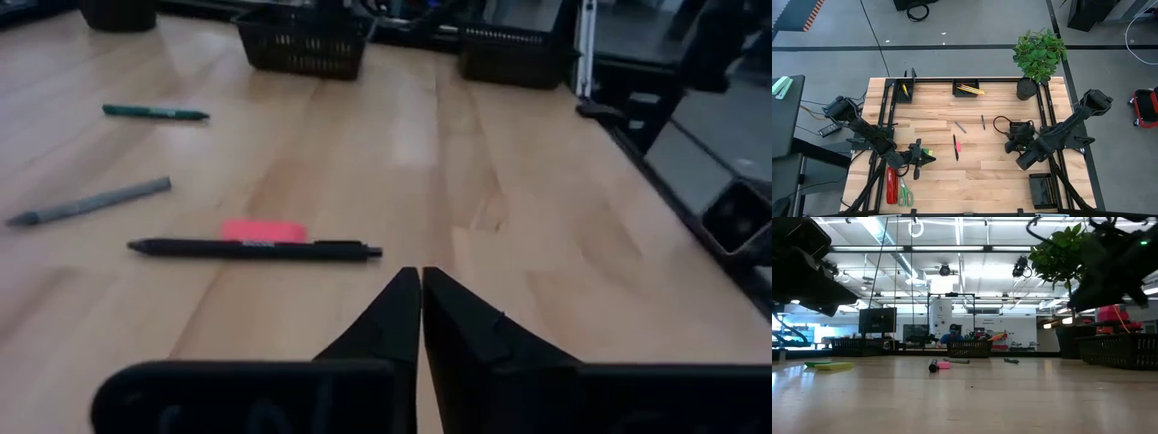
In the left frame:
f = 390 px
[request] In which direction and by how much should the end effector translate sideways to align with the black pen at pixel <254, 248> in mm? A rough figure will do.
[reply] 90 millimetres left.
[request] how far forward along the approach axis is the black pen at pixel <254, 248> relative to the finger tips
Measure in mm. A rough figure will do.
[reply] 113 millimetres.
